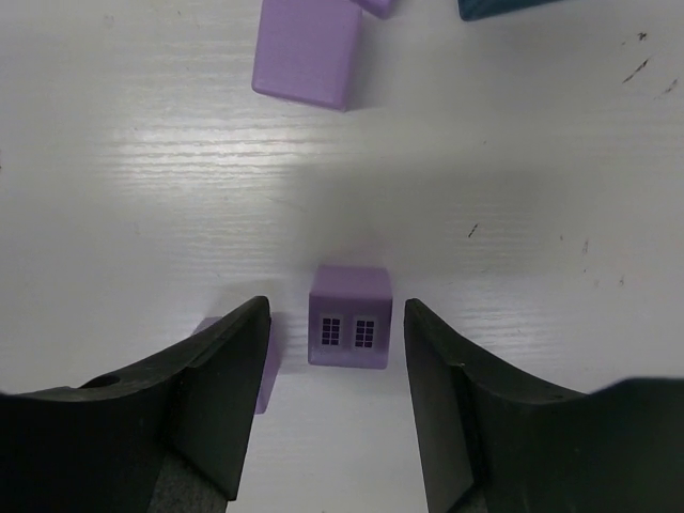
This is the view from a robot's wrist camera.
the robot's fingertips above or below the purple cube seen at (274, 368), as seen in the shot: Above
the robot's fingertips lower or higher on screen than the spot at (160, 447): Higher
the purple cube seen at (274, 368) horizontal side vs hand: Left
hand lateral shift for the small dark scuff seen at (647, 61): Right 11.2 cm
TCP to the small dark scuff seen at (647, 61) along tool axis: 6.8 cm
